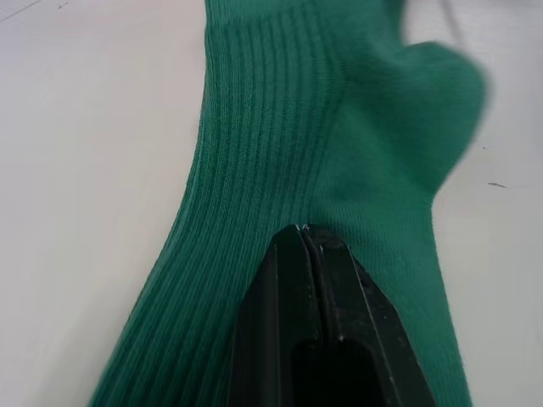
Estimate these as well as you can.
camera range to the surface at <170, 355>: 7.3 centimetres
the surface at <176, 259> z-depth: 8.9 centimetres
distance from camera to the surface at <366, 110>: 10.4 centimetres
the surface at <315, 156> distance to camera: 10.3 centimetres
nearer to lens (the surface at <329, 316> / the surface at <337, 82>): the surface at <329, 316>
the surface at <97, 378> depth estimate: 7.4 centimetres
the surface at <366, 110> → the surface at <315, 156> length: 2.2 centimetres
